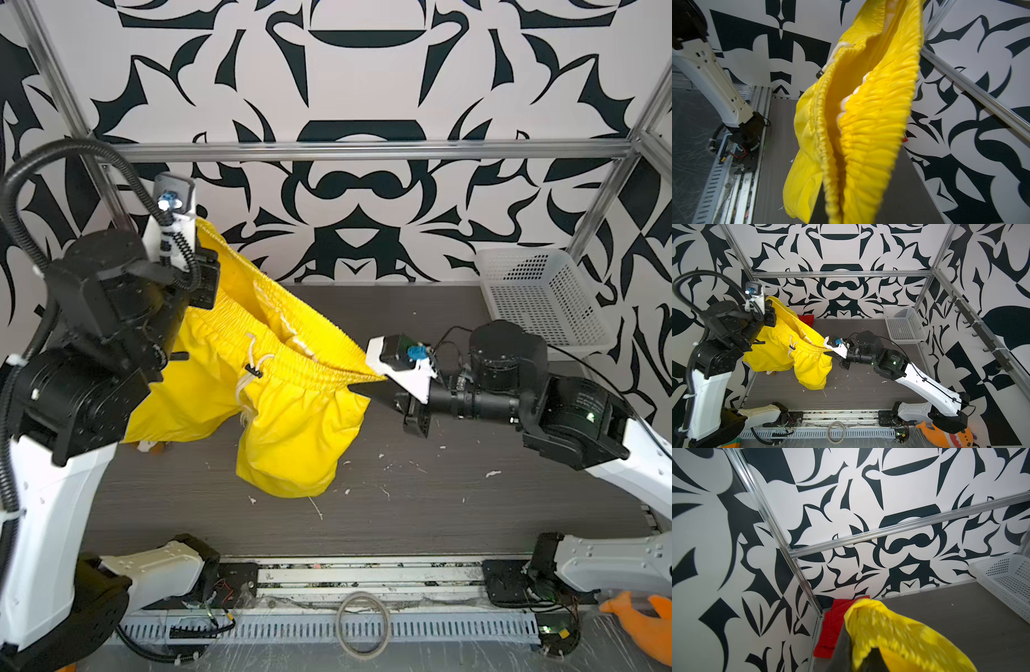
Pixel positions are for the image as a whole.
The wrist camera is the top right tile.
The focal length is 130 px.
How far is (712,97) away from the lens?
1.010 feet

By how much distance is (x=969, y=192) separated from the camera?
19.08 inches

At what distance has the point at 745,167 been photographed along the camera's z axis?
0.41m

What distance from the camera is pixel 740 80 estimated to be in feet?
1.99

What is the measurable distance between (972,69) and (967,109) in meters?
0.14

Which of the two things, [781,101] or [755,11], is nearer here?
[755,11]

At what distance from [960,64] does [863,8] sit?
629 mm

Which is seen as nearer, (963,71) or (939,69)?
(963,71)

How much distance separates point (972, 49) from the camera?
0.50 m

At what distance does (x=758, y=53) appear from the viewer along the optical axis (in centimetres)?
54.4

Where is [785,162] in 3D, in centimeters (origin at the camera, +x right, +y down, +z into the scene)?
(-21.5, 17.4, 46.7)

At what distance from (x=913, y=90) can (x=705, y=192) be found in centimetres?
55.5

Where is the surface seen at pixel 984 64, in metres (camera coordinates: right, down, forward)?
(0.521, -0.170, 0.464)

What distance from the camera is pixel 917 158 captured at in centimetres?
67.9

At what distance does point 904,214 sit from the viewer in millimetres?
491

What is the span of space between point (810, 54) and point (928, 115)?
65.9cm
